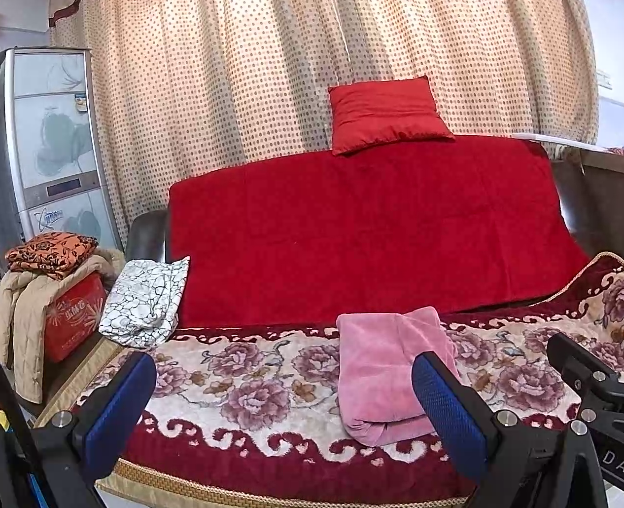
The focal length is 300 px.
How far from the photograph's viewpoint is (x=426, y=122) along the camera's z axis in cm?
87.7

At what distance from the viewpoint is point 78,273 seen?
2.189 feet

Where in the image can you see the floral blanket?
(244, 386)

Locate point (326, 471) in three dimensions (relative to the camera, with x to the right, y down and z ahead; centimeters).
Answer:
(3.0, 32.6, 36.9)

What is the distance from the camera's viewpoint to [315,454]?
0.40 meters

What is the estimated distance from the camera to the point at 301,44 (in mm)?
999

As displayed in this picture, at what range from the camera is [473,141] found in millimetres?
837

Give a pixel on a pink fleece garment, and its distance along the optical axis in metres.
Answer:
[385,371], 0.443 metres

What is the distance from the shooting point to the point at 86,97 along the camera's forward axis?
1.01 meters

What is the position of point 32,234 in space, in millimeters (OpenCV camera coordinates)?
(-1117, -94, 821)

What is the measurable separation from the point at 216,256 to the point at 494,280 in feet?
2.82

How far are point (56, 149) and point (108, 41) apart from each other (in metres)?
0.63

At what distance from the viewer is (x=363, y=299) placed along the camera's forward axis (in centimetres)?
81.6

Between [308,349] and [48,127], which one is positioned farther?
[48,127]

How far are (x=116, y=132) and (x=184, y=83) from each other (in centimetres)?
42.6

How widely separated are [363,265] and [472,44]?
1.02 metres

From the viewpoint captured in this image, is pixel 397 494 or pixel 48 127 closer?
pixel 397 494

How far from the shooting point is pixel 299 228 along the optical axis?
3.002 ft

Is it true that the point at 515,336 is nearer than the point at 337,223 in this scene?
Yes
